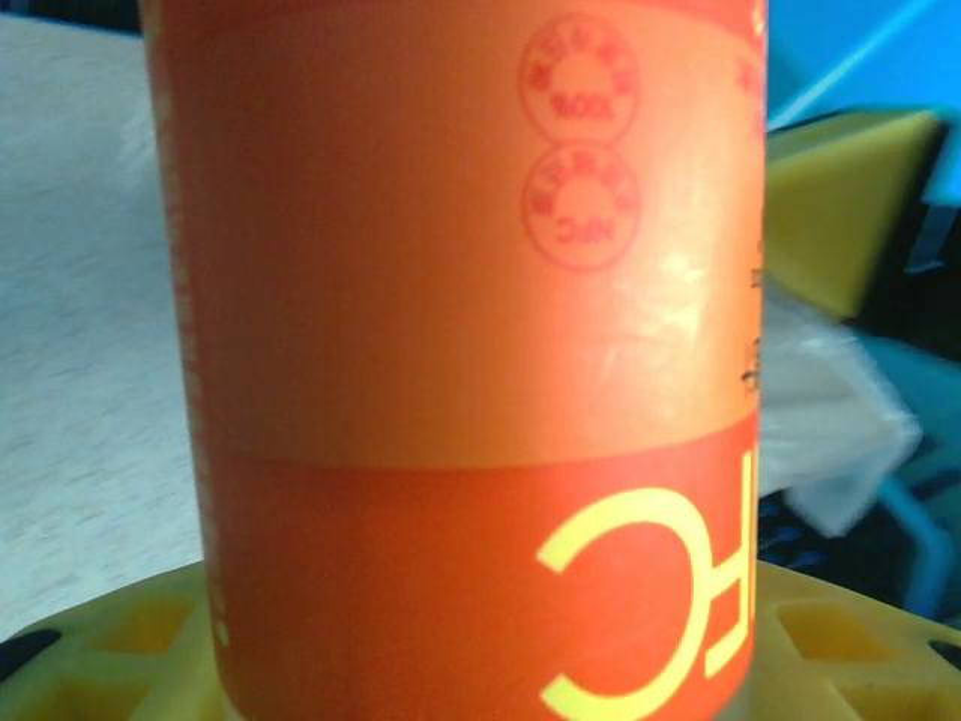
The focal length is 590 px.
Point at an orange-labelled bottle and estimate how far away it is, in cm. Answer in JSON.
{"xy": [466, 221], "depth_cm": 4.7}
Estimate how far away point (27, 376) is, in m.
0.315
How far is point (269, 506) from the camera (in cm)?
5.2
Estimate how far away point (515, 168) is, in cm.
4.7
